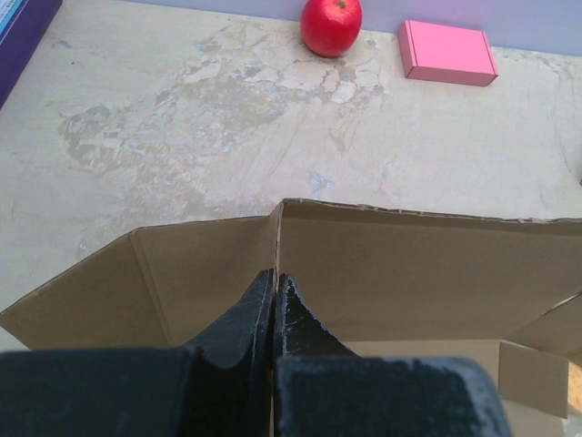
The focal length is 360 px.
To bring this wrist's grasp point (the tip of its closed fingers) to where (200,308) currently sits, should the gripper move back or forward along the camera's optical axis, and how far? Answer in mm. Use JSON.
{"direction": "forward", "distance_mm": 79}

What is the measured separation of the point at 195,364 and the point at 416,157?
1.476 feet

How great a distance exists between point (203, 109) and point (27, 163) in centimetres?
18.7

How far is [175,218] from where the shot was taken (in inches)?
14.30

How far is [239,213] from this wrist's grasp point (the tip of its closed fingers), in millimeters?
238

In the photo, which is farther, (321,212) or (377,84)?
(377,84)

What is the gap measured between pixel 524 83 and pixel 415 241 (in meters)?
0.48

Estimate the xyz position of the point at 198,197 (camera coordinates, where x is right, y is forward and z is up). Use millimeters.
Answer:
(-104, 375, 26)

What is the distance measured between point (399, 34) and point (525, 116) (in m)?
0.22

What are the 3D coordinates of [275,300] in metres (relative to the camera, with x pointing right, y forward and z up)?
(-0.007, 0.112, -0.025)

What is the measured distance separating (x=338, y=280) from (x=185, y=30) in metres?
0.39

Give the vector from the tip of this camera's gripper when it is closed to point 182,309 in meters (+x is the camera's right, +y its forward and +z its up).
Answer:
(-0.064, 0.076, -0.031)

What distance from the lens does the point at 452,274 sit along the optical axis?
9.53 inches

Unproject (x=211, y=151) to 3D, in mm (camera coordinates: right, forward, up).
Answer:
(-96, 396, 78)

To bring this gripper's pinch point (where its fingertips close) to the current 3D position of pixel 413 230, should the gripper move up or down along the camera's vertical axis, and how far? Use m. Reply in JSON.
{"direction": "up", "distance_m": 0.019}

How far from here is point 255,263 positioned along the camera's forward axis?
205mm

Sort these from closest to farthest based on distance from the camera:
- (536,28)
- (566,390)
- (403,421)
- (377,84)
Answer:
(403,421) → (566,390) → (377,84) → (536,28)

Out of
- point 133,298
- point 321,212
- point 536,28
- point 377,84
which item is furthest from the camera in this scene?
point 536,28

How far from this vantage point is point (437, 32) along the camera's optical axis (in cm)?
49.5

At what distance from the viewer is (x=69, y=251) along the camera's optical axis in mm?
334

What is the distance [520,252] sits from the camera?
0.23 metres

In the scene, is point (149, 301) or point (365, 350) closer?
point (149, 301)

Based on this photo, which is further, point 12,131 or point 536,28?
point 536,28

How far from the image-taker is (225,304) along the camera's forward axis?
0.23m

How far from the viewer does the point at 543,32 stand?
0.53m

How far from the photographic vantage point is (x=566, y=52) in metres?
0.57

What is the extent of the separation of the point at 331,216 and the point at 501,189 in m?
0.37
